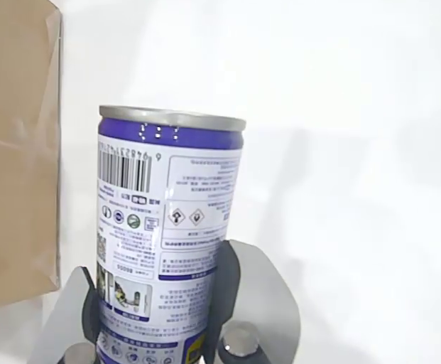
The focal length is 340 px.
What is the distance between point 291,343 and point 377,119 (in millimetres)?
188

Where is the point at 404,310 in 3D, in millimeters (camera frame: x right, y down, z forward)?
(116, 82, 223)

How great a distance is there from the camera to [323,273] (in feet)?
0.77

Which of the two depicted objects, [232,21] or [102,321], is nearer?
[102,321]

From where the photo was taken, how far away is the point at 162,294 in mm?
99

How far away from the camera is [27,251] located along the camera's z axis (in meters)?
0.25

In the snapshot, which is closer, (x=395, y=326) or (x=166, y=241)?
(x=166, y=241)

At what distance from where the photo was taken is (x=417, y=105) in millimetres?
238

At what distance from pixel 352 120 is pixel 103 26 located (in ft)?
0.68

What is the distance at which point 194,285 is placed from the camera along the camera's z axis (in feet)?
0.34

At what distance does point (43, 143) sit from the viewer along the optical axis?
10.96 inches

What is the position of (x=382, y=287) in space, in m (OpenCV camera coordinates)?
(0.103, 0.069, 0.227)

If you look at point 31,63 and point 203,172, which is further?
point 31,63

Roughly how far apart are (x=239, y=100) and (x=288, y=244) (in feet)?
0.35

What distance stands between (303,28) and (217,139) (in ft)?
0.64

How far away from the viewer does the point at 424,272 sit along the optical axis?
0.735 feet

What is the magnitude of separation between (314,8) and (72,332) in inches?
9.91

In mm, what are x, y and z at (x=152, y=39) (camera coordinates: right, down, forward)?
(-54, -108, 284)

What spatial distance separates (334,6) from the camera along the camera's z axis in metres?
0.26

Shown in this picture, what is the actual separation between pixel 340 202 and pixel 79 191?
207mm

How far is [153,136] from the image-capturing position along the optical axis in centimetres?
8.9
